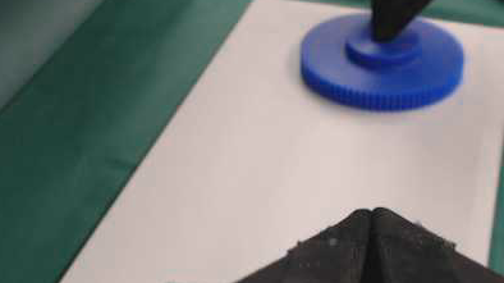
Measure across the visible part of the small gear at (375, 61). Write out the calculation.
Physical span ~ 11.1 cm
Opposite edges: (300, 53), (462, 72)
Apparent span = sqrt((462 - 300)**2 + (72 - 53)**2) = 163 px
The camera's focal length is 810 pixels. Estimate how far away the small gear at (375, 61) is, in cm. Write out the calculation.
Distance = focal length * physical span / apparent span = 810 * 11.1 / 163 = 55.2 cm
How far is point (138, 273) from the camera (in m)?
0.41
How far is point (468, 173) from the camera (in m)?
0.48
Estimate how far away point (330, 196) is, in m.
0.46
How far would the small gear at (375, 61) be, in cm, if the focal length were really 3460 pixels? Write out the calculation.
Distance = focal length * physical span / apparent span = 3460 * 11.1 / 163 = 235.6 cm
